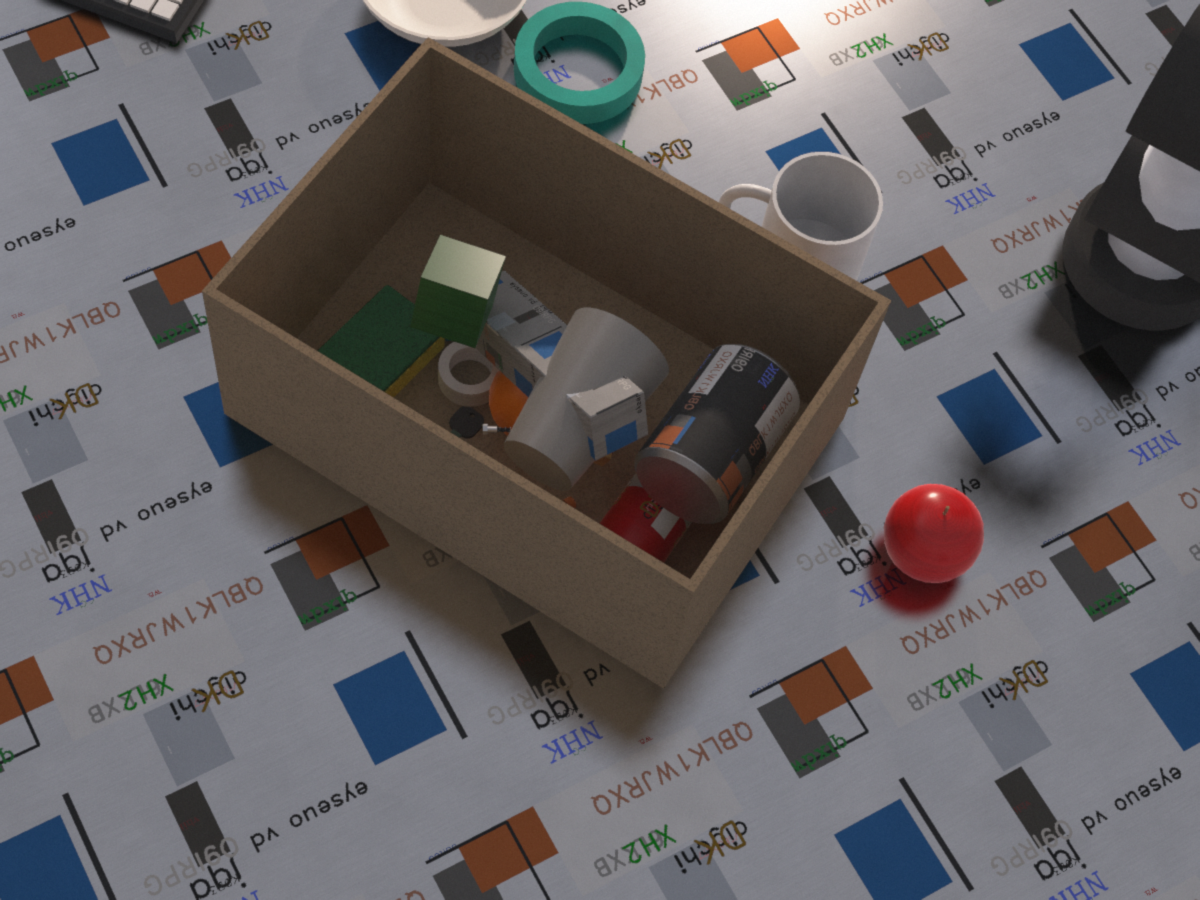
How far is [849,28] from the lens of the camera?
5.473 feet

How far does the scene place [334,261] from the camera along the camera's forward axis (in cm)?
146.9

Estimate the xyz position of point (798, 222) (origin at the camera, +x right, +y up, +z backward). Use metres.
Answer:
(0.157, 0.180, -1.569)

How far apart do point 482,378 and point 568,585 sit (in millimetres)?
215

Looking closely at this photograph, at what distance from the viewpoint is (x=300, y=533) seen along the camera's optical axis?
1416 mm

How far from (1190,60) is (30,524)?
848mm

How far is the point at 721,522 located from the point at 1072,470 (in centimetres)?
27.3

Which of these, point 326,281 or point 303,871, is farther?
point 326,281

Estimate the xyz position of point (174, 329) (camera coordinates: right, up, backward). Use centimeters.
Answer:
(-31.8, 9.0, -148.4)

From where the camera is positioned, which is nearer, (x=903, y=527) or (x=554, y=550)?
(x=554, y=550)

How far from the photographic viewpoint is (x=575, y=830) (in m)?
1.333

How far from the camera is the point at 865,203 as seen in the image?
1.512m

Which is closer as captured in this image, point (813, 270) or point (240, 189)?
point (813, 270)

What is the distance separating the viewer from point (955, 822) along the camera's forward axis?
4.452 ft

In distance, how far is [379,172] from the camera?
1454mm

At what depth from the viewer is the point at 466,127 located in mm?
1466

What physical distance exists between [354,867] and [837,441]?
475mm
